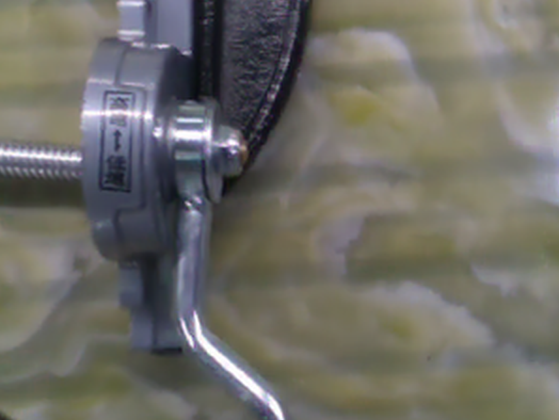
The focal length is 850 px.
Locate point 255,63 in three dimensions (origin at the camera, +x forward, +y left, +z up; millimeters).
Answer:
(323, 9, 56)

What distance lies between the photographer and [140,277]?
29.9cm

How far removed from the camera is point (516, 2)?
33.9 cm

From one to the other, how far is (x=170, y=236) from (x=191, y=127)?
0.038m

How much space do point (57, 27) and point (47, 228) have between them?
8.1 cm

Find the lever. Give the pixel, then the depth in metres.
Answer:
(238, 383), 0.275 metres

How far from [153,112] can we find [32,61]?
108 mm

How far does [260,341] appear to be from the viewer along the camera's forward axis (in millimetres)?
349

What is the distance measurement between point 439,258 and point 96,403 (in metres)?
0.153

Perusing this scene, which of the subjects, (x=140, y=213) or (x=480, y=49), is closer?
(x=140, y=213)

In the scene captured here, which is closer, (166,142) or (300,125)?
(166,142)

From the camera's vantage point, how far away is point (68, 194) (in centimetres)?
34.6

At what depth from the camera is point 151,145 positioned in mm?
261

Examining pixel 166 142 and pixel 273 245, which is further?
pixel 273 245

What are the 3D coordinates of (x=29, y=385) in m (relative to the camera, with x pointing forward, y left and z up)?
(0.351, 0.103, -0.072)

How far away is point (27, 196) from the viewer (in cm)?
34.6

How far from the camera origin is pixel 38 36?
0.343 meters

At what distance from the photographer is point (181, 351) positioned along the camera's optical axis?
0.337m
